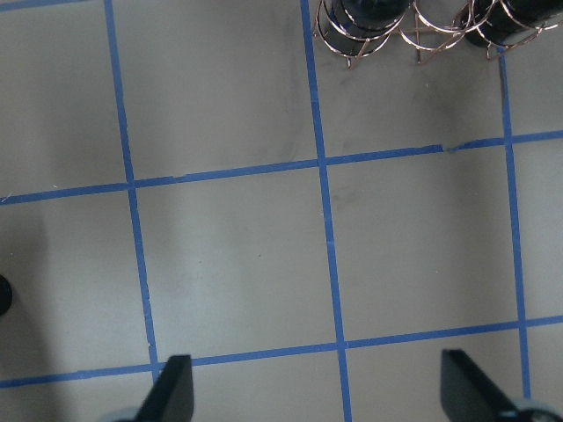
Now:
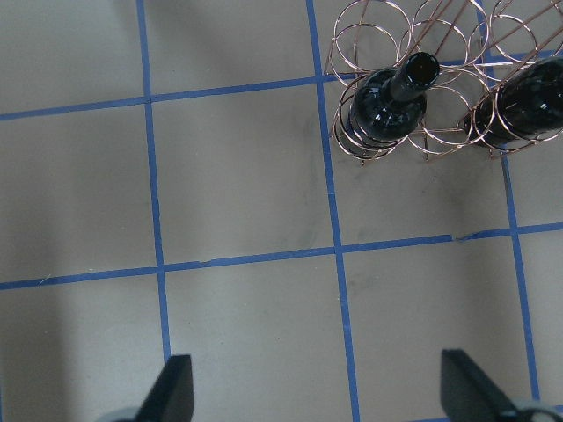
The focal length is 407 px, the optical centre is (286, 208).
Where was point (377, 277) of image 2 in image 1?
[363, 190]
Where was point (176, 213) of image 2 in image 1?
[145, 124]
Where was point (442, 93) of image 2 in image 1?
out of view
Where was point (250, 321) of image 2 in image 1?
[229, 238]
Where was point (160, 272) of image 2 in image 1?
[131, 189]
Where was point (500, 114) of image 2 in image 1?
[501, 0]
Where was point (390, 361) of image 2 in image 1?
[374, 277]
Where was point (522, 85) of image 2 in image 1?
out of view
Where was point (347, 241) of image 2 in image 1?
[332, 153]
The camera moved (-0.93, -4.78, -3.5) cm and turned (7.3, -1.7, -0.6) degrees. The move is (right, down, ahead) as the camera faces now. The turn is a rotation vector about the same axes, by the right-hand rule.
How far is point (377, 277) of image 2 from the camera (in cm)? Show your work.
In image 1: (363, 190)
Lens distortion: small
Without the rotation = (363, 190) rotated by (-7.3, 1.7, 0.6) degrees = (376, 243)
Parallax in y = 243 - 277 = -34 px
Pixels from centre = 243 - 208 = 35 px
Depth = (focal length × move down - pixels from centre × move ahead) / parallax = (407 × (-4.78) - 35 × (-3.5)) / (-34) = (-1945.46 - (-122.5)) / (-34) = -1822.96 / (-34) = 53.6 cm
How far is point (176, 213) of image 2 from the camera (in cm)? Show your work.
In image 1: (145, 124)
Lens distortion: small
Without the rotation = (145, 124) rotated by (-7.3, 1.7, 0.6) degrees = (161, 176)
Parallax in y = 176 - 213 = -37 px
Pixels from centre = 176 - 208 = -32 px
Depth = (focal length × move down - pixels from centre × move ahead) / parallax = (407 × (-4.78) - (-32) × (-3.5)) / (-37) = (-1945.46 - 112) / (-37) = -2057.46 / (-37) = 55.6 cm
